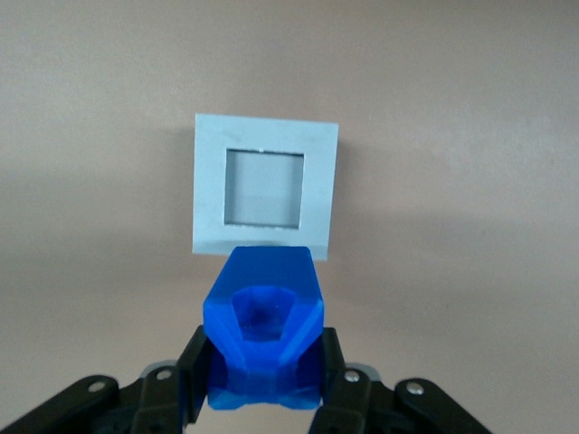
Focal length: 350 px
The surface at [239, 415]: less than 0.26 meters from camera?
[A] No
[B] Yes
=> A
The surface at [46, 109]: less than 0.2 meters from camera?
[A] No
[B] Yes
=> A
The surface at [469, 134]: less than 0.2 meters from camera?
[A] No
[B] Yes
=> A
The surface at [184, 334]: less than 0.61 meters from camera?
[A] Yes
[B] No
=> A
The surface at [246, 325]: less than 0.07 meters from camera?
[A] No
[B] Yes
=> A
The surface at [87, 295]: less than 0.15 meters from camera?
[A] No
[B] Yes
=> A
